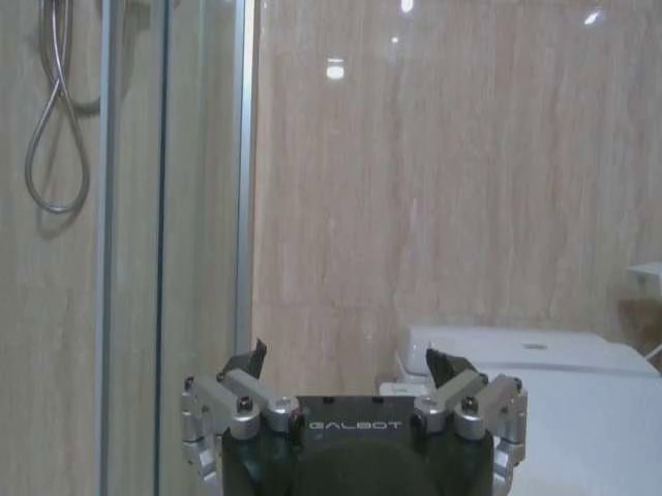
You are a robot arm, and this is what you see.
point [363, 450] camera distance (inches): 4.5
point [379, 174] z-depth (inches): 33.5
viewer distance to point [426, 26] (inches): 32.9
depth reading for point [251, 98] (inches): 32.6
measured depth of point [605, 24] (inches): 32.2
